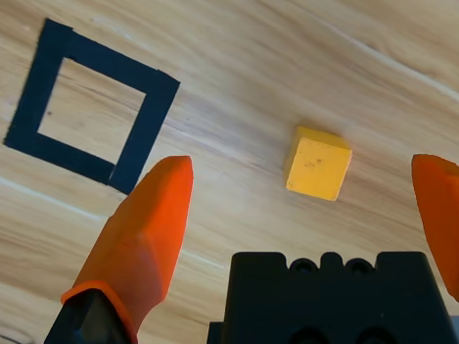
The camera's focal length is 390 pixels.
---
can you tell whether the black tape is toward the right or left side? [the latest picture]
left

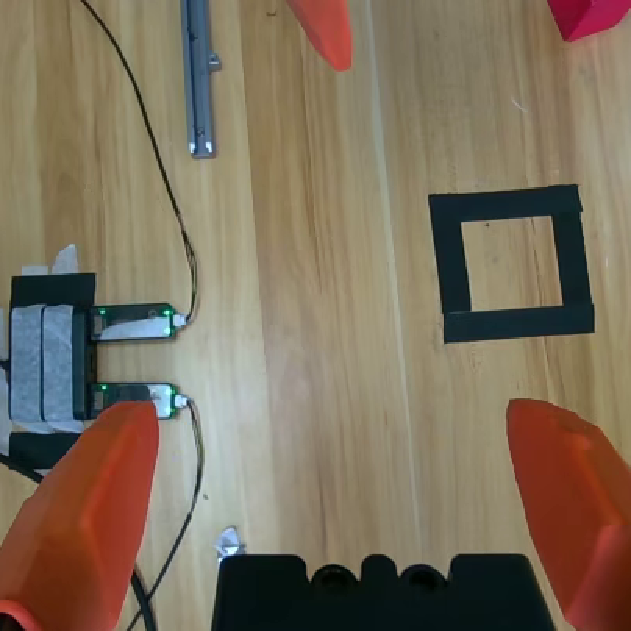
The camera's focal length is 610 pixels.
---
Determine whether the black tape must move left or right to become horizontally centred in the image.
left

